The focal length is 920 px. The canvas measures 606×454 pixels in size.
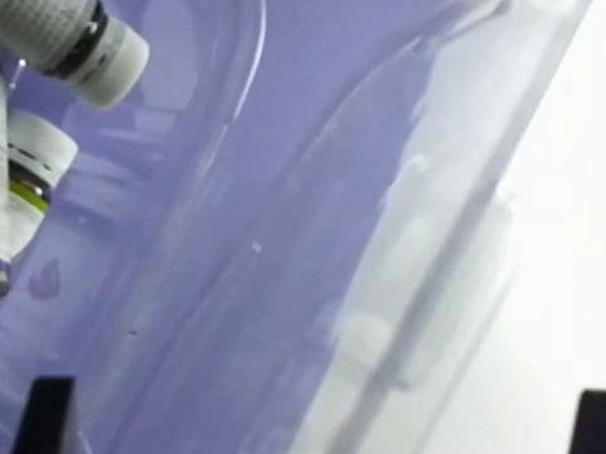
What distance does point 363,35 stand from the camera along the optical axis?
32.3 cm

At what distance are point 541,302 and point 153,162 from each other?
0.179 meters

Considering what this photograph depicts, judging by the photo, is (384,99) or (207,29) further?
(384,99)

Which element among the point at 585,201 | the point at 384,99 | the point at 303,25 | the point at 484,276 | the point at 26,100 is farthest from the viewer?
the point at 585,201

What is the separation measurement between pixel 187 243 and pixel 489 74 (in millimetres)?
136

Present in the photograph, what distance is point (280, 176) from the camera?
1.016ft

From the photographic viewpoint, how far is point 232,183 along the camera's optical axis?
0.982ft

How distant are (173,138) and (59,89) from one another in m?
0.040

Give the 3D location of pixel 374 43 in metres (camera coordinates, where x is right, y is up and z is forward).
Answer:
(0.023, 0.062, 0.326)

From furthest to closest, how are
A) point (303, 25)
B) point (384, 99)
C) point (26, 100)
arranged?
point (384, 99), point (303, 25), point (26, 100)

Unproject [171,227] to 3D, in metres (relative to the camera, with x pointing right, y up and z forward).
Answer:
(-0.041, 0.000, 0.288)

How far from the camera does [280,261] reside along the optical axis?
312mm

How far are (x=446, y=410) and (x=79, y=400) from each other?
0.151 metres

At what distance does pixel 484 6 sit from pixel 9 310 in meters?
0.203

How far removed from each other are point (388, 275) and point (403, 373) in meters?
0.038

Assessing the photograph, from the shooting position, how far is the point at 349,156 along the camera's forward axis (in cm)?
32.4

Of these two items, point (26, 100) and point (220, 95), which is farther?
point (220, 95)

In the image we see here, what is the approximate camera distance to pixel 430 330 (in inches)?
13.89

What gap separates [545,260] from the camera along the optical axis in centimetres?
38.2

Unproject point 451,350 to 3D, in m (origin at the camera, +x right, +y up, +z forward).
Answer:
(0.055, -0.047, 0.359)

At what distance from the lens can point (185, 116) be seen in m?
0.288

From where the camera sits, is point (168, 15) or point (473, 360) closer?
point (168, 15)

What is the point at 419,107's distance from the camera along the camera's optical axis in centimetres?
34.0
